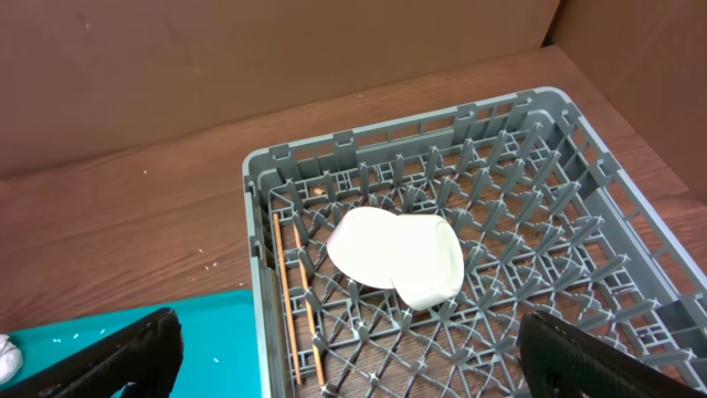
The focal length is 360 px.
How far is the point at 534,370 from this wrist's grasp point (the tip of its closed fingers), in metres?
0.047

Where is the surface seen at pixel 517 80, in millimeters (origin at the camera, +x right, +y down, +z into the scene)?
(321, -225, 684)

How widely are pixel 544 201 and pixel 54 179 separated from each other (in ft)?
2.792

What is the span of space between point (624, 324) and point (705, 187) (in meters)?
0.259

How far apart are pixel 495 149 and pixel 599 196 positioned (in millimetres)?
152

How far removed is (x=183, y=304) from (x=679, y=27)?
793 mm

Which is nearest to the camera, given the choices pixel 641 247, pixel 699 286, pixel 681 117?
pixel 699 286

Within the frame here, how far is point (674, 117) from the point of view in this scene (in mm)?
532

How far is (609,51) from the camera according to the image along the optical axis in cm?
60.9

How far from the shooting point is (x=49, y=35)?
48.0 cm

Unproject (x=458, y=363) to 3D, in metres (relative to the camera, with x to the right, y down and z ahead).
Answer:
(0.133, 0.203, 0.437)

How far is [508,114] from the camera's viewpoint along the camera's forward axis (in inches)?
21.94

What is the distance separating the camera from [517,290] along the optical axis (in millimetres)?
475

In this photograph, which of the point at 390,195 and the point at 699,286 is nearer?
the point at 699,286

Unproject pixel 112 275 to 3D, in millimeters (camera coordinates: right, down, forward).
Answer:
(-367, 121, 548)

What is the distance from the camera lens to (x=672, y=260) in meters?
0.430

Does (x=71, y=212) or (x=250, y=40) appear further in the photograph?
(x=71, y=212)

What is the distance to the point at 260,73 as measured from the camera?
615 mm

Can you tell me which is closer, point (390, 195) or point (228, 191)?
point (390, 195)

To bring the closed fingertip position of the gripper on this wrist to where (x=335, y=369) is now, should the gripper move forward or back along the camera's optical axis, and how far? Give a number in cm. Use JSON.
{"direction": "forward", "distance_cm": 35.4}

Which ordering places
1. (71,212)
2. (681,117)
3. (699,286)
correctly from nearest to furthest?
(699,286) → (681,117) → (71,212)

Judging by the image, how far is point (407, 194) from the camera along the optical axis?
52.2 centimetres

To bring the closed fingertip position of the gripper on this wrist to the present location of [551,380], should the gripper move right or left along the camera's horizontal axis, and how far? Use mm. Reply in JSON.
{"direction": "right", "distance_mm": 47}

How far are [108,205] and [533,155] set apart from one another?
71.8 centimetres

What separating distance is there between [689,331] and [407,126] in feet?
1.347

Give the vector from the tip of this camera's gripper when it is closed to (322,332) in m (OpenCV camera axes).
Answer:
(-0.037, 0.141, 0.372)

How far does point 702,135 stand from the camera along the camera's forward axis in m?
0.502
